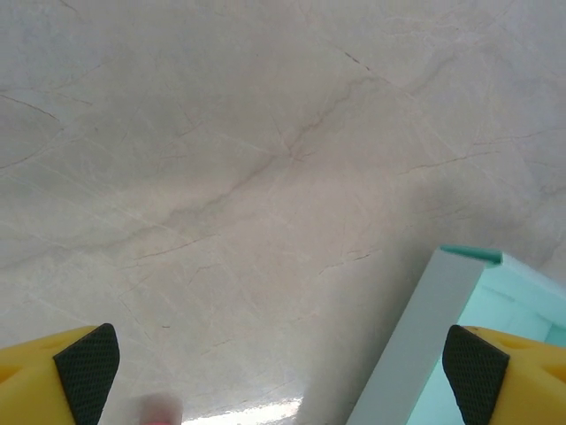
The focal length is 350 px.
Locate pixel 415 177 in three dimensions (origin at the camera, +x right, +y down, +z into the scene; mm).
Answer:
(83, -22, 208)

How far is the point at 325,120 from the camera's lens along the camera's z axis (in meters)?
0.197

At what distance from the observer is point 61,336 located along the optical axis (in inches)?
3.25

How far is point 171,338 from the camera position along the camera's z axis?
7.07 inches

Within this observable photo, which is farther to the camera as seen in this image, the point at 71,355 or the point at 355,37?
the point at 355,37

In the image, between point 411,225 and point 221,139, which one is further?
point 411,225

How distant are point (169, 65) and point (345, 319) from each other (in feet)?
0.553

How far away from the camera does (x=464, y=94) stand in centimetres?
21.6

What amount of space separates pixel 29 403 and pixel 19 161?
0.469ft

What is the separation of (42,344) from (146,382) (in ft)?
0.378

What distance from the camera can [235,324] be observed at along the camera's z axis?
0.611ft

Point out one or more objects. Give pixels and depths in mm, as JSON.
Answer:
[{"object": "box", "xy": [424, 346], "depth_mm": 170}]

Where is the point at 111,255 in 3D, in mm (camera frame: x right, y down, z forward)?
(-84, 21, 174)

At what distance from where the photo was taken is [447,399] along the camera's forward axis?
0.207 metres

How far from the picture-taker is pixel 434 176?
0.692 ft

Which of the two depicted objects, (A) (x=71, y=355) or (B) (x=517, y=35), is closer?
(A) (x=71, y=355)

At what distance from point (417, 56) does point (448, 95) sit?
0.031 meters

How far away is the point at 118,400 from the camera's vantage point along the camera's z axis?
174 mm
